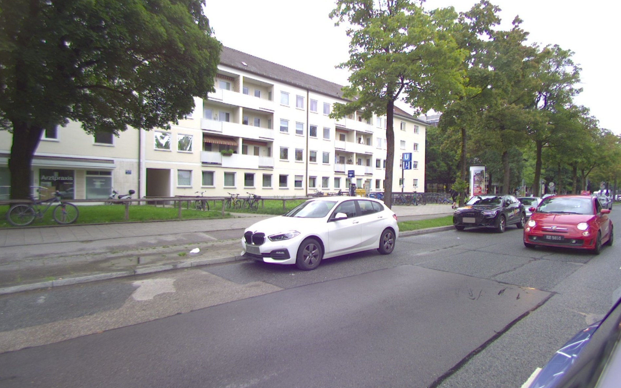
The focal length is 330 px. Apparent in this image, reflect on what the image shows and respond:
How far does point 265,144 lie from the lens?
1383 inches

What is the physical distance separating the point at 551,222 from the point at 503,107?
1089cm

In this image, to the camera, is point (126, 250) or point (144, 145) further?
point (144, 145)

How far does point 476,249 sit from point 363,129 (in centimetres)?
3743

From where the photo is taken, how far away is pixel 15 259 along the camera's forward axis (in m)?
6.43

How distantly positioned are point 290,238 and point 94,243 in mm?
5376

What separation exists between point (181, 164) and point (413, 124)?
39246 millimetres

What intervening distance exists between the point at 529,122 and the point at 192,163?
2597 cm

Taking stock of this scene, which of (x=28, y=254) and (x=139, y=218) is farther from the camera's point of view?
(x=139, y=218)

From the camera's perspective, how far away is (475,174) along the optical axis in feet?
110

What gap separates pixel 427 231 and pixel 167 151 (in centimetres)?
2230

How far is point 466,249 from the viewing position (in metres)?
8.89

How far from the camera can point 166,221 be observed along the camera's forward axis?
1247 cm

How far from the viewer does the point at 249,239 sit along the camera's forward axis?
677cm

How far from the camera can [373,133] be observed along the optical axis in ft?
153

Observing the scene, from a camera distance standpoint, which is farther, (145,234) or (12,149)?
(12,149)

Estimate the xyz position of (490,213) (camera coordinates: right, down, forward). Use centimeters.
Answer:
(705, 75, 1295)

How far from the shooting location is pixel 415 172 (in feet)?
179

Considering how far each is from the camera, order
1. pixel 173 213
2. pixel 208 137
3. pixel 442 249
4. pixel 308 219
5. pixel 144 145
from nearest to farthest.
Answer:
pixel 308 219, pixel 442 249, pixel 173 213, pixel 144 145, pixel 208 137

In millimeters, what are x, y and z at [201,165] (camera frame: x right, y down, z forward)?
(-9782, -2502, 29122)

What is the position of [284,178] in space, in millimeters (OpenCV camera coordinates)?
(-3326, -1897, 40703)

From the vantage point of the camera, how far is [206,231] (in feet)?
34.1

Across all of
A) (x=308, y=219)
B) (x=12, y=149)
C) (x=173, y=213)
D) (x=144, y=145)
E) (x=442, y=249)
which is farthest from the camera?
(x=144, y=145)
